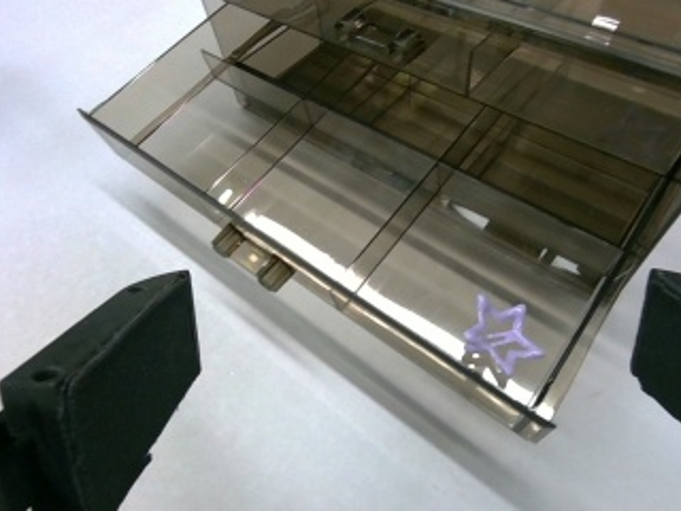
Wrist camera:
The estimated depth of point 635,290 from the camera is 19.1cm.
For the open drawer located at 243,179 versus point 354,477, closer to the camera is point 354,477.
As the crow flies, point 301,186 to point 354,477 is 14.7cm.
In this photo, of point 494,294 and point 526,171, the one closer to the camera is point 494,294.
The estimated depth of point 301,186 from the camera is 25.1cm.
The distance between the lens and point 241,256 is 17.7cm.
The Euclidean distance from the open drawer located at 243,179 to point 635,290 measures 20.1cm.
